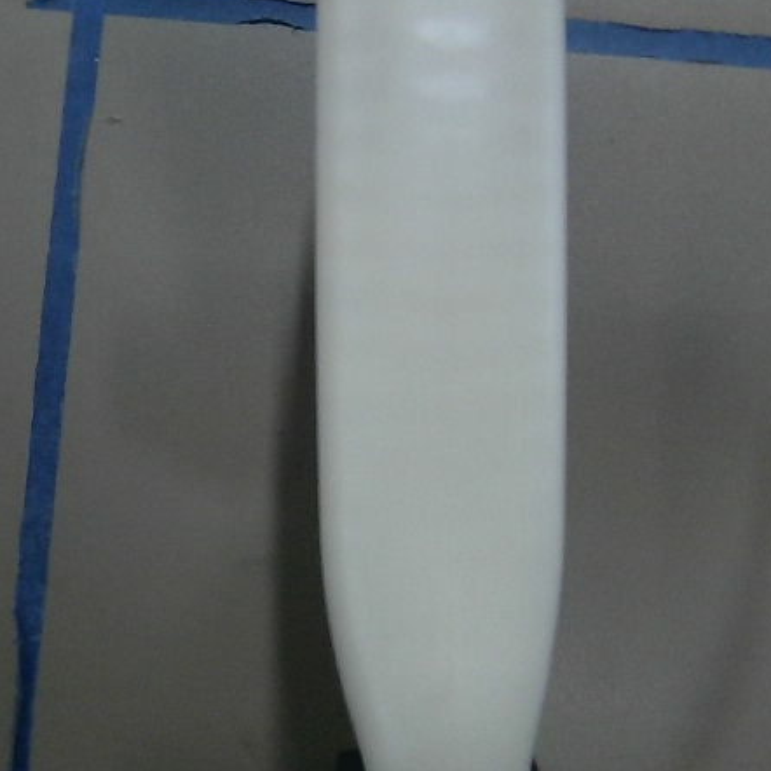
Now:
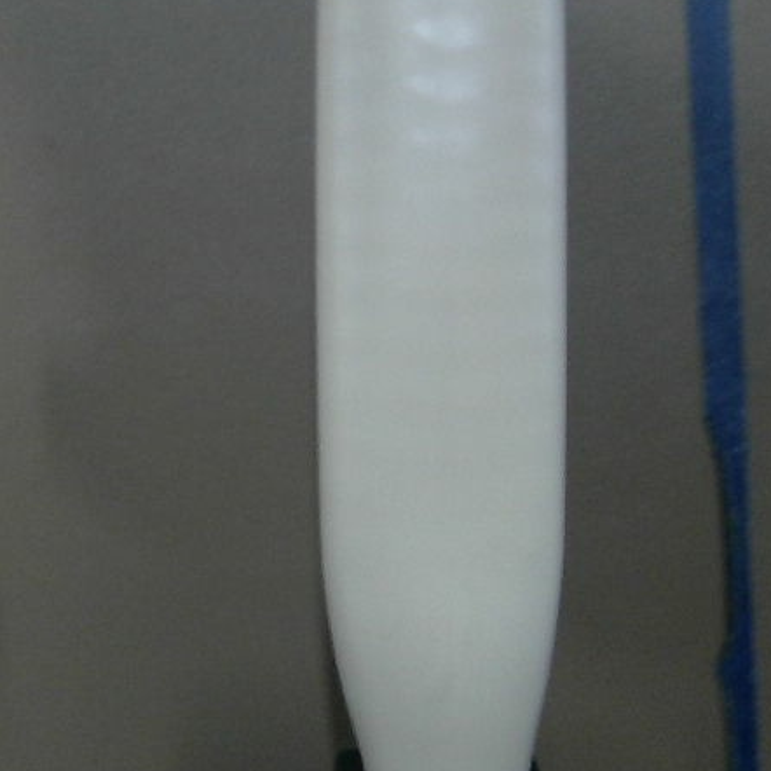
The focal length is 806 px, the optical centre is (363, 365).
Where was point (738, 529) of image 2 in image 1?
[36, 697]
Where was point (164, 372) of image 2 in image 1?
out of view
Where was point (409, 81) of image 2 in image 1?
moved
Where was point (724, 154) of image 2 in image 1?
[59, 406]
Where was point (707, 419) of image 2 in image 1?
[23, 607]
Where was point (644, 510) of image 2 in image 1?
out of view
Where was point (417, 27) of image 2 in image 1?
moved
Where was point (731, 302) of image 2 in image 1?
[52, 519]
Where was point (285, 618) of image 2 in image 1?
out of view
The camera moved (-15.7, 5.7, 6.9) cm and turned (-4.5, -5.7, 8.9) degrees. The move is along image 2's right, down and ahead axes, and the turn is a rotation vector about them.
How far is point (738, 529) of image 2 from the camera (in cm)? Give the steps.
In image 1: (36, 697)
Lens distortion: small
Without the rotation = (36, 697) rotated by (4.5, 5.7, -8.9) degrees = (180, 654)
Shift in x = 180 - 738 = -558 px
Pixels from centre = 180 - 363 = -183 px
Depth = (focal length * move right - pixels from centre * move ahead) / shift = (806 * (-15.7) - (-183) * 6.9) / (-558) = (-12654.2 - (-1262.7)) / (-558) = -11391.5 / (-558) = 20.4 cm
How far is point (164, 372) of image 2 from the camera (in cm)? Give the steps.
In image 1: out of view, so can't triangulate
Estimated depth ~ 21.7 cm
